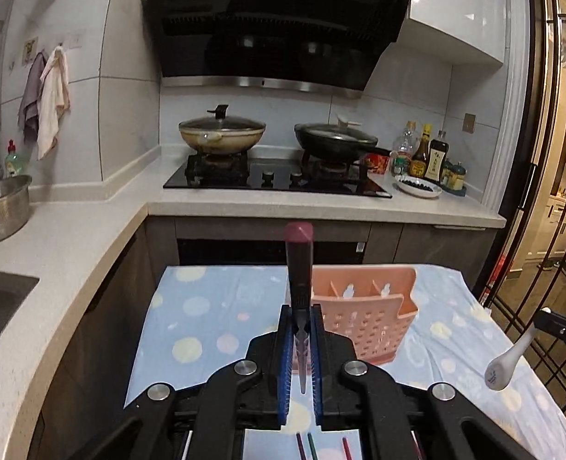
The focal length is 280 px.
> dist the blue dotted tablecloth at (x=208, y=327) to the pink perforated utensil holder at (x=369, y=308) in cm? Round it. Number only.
26
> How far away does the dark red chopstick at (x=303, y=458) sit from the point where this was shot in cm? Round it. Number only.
25
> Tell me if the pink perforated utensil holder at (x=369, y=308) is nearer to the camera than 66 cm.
Yes
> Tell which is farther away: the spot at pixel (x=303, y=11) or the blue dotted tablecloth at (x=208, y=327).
spot at pixel (x=303, y=11)
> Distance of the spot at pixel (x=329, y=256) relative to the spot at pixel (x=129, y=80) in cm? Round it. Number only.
90
